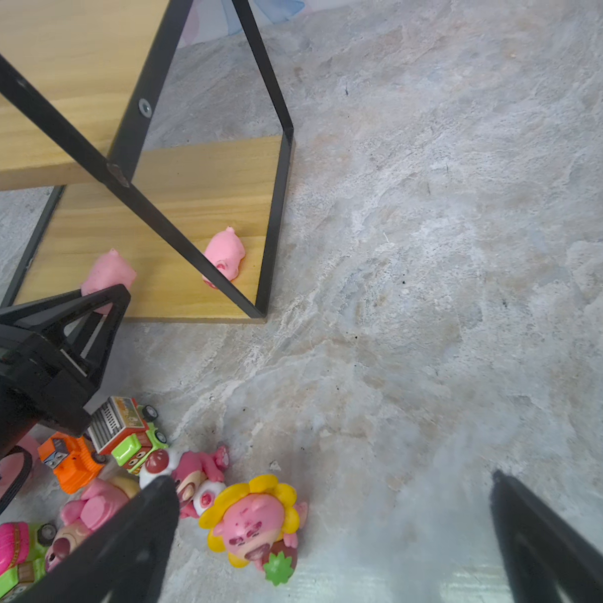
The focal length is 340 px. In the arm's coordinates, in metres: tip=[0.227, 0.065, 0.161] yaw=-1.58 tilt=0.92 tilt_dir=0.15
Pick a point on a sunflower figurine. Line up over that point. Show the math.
Sunflower figurine: at (255, 518)
Spot straight below the gripper: (376, 480)
Error right in the picture ≈ -0.065 m
Error up in the picture ≈ -0.017 m
Picture right, in the arm's axes = (cos(yaw), sin(yaw)) = (cos(-1.58), sin(-1.58)) = (-0.009, -1.000)
Picture up, in the arm's axes = (-sin(yaw), cos(yaw)) = (1.000, -0.009)
Move = error right × picture right + error up × picture up = -0.065 × (-0.009, -1.000) + (-0.017) × (1.000, -0.009) = (-0.016, 0.065) m
Goal = tip + move = (0.227, 0.065) + (-0.016, 0.065) = (0.211, 0.130) m
Distance to move = √((-0.016)² + 0.065²) = 0.067 m
Lined up before moving (within 0.02 m)? 0.067 ≥ 0.02, so no
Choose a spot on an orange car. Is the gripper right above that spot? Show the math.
Orange car: at (67, 455)
Spot straight below the gripper: (376, 480)
Error right in the picture ≈ -0.233 m
Error up in the picture ≈ 0.017 m
Picture right, in the arm's axes = (cos(yaw), sin(yaw)) = (cos(-1.58), sin(-1.58)) = (-0.009, -1.000)
Picture up, in the arm's axes = (-sin(yaw), cos(yaw)) = (1.000, -0.009)
Move = error right × picture right + error up × picture up = -0.233 × (-0.009, -1.000) + 0.017 × (1.000, -0.009) = (0.019, 0.233) m
Goal = tip + move = (0.227, 0.065) + (0.019, 0.233) = (0.246, 0.298) m
Distance to move = √(0.019² + 0.233²) = 0.234 m
Lined up (within 0.02 m)? 0.234 ≥ 0.02, so no
